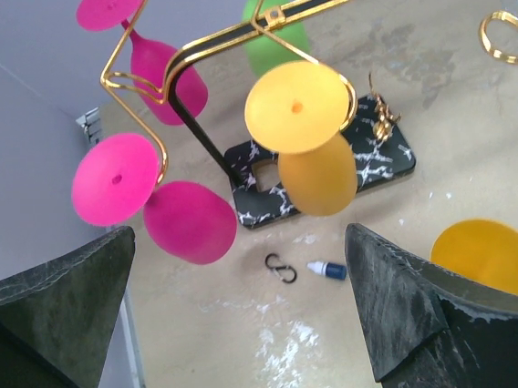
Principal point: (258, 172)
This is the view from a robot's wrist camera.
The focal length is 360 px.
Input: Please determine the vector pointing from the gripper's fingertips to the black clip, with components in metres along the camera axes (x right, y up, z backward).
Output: 0.043, -0.107, -0.344
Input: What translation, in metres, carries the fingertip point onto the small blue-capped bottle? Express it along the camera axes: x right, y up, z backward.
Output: 0.103, -0.102, -0.310
